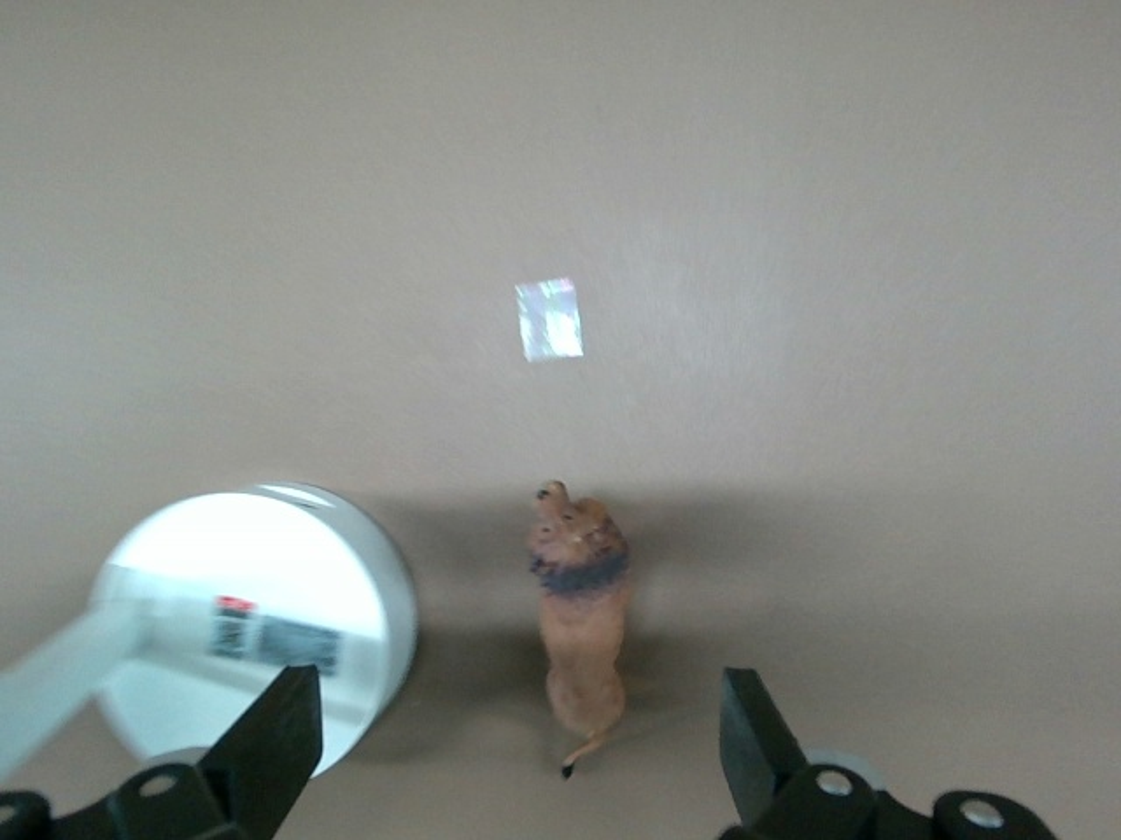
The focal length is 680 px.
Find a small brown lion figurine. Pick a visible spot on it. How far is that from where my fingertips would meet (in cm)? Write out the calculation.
Where the fingertips would meet: at (523, 684), depth ~ 16.4 cm
Small brown lion figurine: at (578, 546), depth ~ 21.2 cm
Ahead = object depth - fingertip depth = 21.2 - 16.4 = 4.8 cm
Right of the fingertips ~ 1.4 cm
Down from the fingertips ~ -2.5 cm
Total distance = sqrt(ahead**2 + right**2 + down**2) = sqrt(4.8**2 + 1.4**2 + (-2.5)**2) = 5.6 cm
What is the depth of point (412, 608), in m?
0.283
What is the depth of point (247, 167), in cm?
28.5
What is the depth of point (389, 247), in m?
0.283
